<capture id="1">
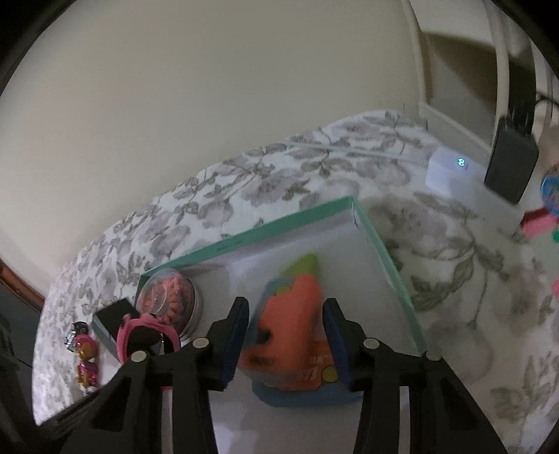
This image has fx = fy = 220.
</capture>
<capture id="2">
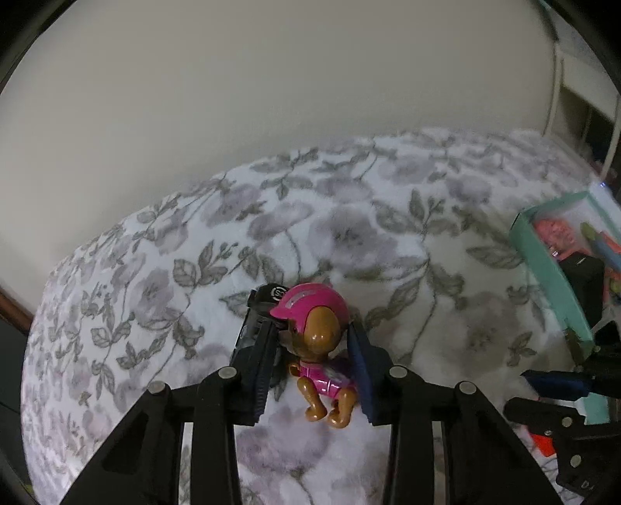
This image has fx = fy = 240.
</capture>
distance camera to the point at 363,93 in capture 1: 0.290 m
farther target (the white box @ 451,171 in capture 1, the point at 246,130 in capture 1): the point at 246,130 in capture 1
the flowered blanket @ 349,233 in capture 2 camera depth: 0.202 m
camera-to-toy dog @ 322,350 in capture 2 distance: 0.105 m
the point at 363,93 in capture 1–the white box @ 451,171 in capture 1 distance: 0.246 m
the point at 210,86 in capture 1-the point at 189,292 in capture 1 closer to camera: the point at 189,292 in capture 1
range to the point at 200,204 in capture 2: 0.280 m
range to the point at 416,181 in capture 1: 0.189 m
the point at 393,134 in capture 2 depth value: 0.299 m
